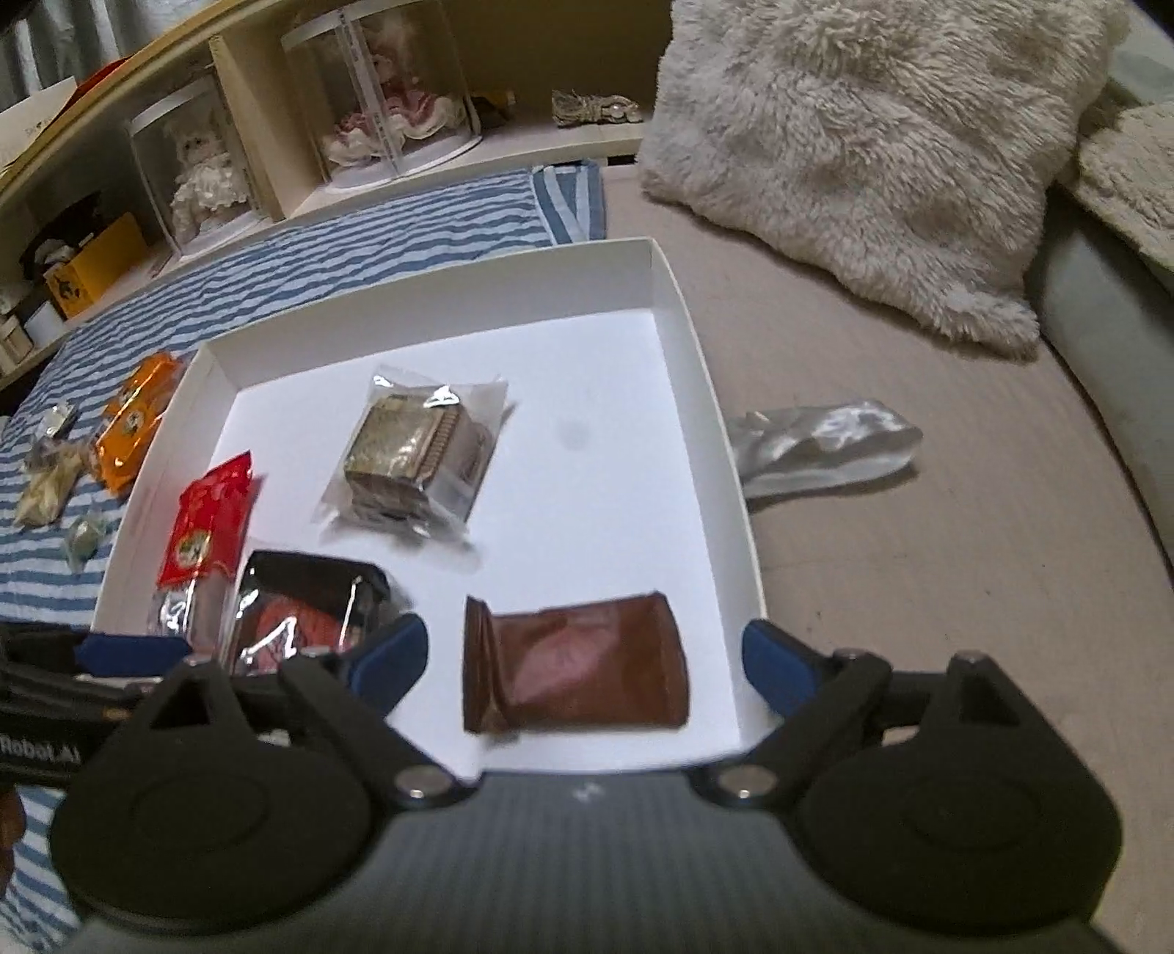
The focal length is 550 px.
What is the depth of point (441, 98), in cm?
47.0
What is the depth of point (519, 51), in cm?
55.5
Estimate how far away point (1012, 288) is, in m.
0.279
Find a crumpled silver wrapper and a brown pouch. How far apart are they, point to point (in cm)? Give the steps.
Crumpled silver wrapper: at (822, 448), depth ≈ 26.2 cm
Brown pouch: at (577, 668), depth ≈ 20.1 cm
Difference across the image ≈ 15.4 cm
Depth difference = 26.2 - 20.1 = 6.1 cm
Total distance = sqrt(difference across the image^2 + depth difference^2) = sqrt(15.4^2 + 6.1^2) = 16.6 cm
